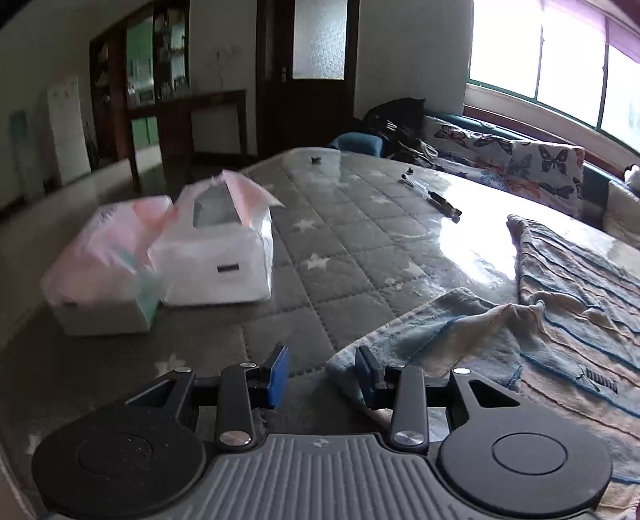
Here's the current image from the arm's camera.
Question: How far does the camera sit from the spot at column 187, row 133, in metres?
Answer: 2.535 m.

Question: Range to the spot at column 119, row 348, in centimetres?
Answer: 16.9 cm.

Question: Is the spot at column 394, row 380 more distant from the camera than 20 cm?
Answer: No.

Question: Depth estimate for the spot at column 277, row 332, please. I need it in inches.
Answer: 7.6 in.

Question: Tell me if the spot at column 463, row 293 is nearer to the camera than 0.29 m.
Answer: Yes.

